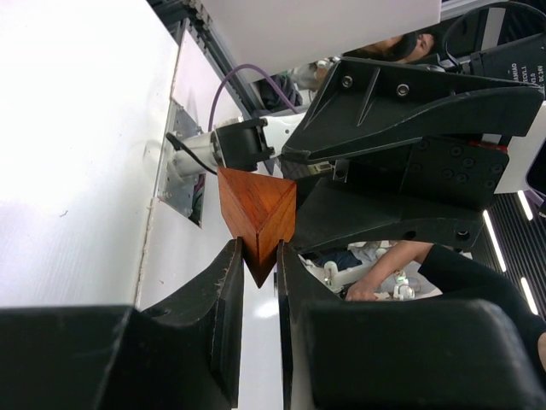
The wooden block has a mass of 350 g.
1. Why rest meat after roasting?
Resting helps the meat keep its juices when it is cut.
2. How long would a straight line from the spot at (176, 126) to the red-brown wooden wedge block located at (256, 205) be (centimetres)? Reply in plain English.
Taking depth into account, the spot at (176, 126) and the red-brown wooden wedge block located at (256, 205) are 52.5 cm apart.
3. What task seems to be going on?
Gripping a wooden block
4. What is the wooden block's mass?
The wooden block has a mass of 350 g.
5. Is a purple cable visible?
Yes, there is one.
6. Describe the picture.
A wrist-camera view shows dark gripper fingers around a reddish-brown wooden block by a white surface, with black robot parts, a purple cable and people in the background.
